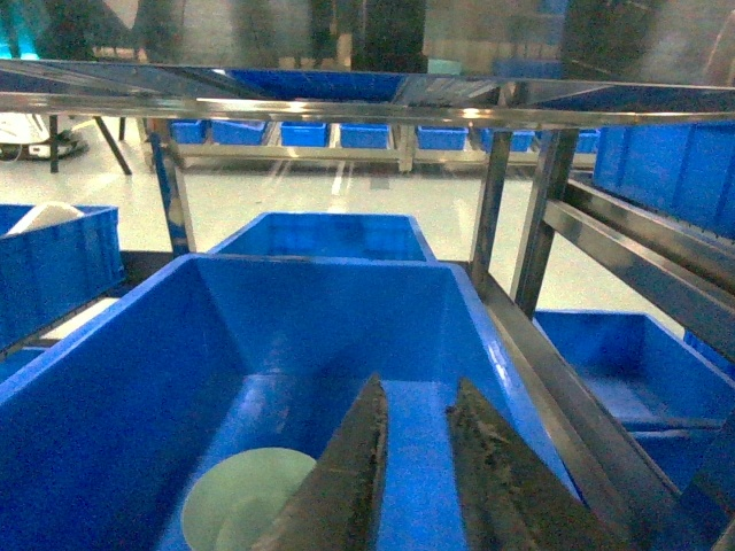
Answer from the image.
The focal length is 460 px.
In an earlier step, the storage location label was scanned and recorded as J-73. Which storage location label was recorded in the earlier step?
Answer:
The recorded storage location label was J-73.
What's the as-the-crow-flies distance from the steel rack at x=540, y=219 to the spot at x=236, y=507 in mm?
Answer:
784 mm.
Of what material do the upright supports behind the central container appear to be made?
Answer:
Shiny metal
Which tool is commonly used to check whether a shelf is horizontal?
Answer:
A spirit level
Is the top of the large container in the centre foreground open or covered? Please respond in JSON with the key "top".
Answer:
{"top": "open"}
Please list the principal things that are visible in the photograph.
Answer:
The photograph shows several blue bins, a metal rack, a pale green rounded object and dark gripper fingers.
